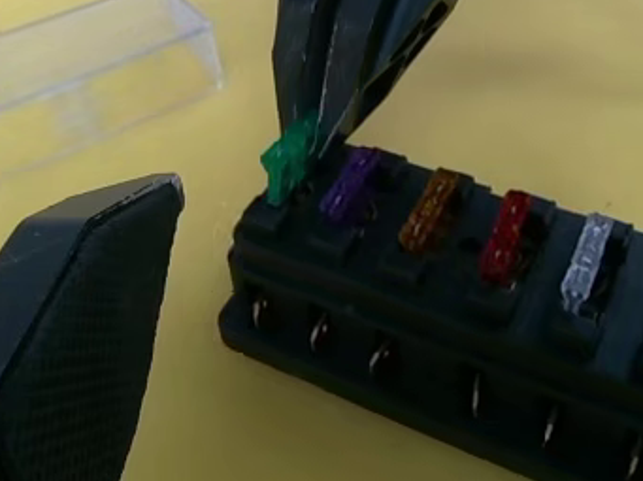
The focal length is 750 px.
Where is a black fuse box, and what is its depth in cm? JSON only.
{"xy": [579, 400], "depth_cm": 13.2}
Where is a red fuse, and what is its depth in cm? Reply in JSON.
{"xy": [500, 259], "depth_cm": 14.1}
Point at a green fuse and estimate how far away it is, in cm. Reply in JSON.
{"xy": [285, 161], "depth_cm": 15.3}
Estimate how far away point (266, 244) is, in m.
0.150
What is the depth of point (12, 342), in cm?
6.1
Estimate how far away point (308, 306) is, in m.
0.156
